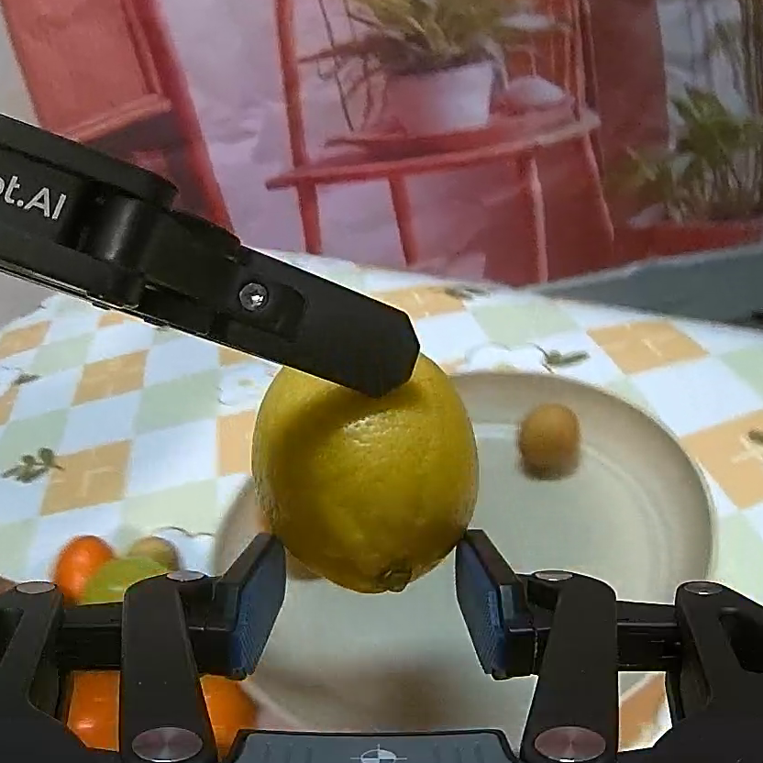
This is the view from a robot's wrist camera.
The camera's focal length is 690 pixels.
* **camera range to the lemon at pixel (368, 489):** 13 cm
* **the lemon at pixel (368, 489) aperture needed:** 5 cm
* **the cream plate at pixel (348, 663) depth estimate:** 24 cm
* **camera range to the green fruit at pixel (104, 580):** 24 cm
